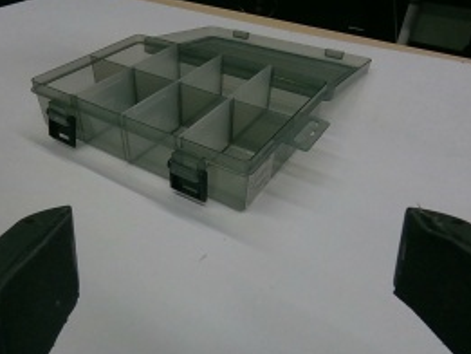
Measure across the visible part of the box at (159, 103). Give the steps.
Actual size ≈ 22.2 cm
Edges: (35, 78), (320, 136)
Size in pixels = √((320 - 35)² + (136 - 78)²) = 291 px
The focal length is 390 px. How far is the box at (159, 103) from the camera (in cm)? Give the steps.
Distance from the camera = focal length · actual size / size in pixels = 390 · 22.2 / 291 = 29.8 cm
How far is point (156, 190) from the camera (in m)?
0.269
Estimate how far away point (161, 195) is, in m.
0.264
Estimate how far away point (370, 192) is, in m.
0.266
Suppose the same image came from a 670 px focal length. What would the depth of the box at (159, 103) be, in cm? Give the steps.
Distance from the camera = focal length · actual size / size in pixels = 670 · 22.2 / 291 = 51.1 cm
